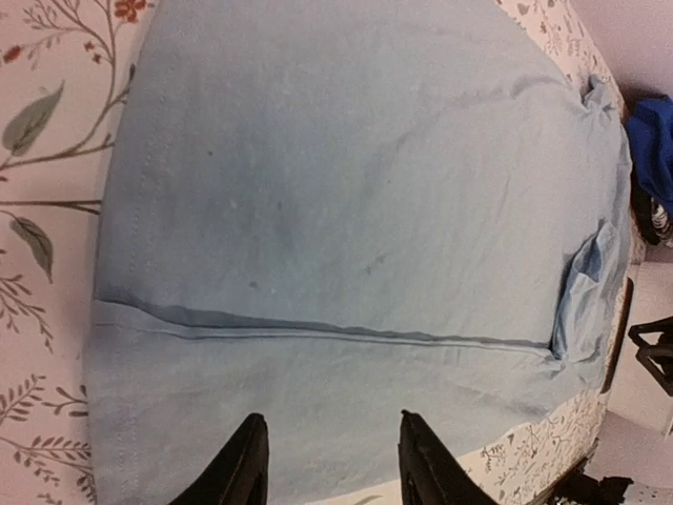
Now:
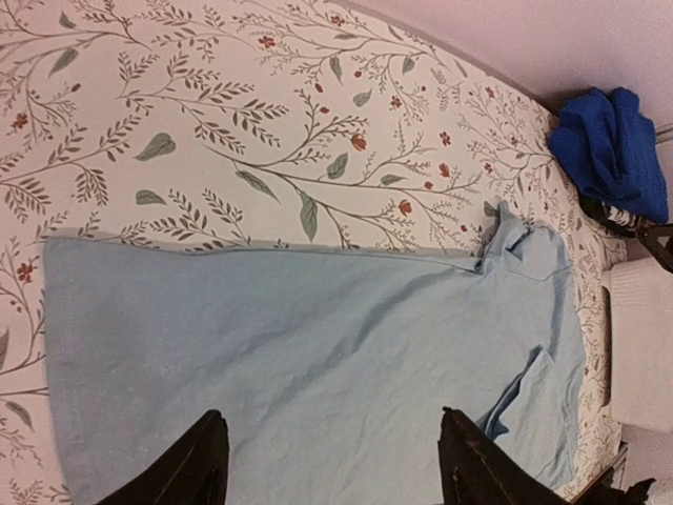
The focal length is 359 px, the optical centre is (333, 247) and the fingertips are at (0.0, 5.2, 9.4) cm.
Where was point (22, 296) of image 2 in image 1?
[111, 40]
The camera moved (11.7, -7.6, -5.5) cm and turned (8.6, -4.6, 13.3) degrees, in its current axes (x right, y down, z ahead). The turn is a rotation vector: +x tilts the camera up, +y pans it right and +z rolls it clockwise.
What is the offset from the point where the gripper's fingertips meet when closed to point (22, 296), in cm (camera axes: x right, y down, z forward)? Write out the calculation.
Same point in image 1: (111, 40)
Lens distortion: too large to triangulate
Estimated depth ≈ 17.8 cm
Right of the camera ≈ -21.0 cm
Down from the camera ≈ 3.3 cm
From the fingertips = (right, down, depth) - fingertips = (-21.0, 3.3, 17.8) - (0.0, 5.2, 9.4) = (-21.0, -1.9, 8.4) cm
Would closing now pinch that exact spot? no
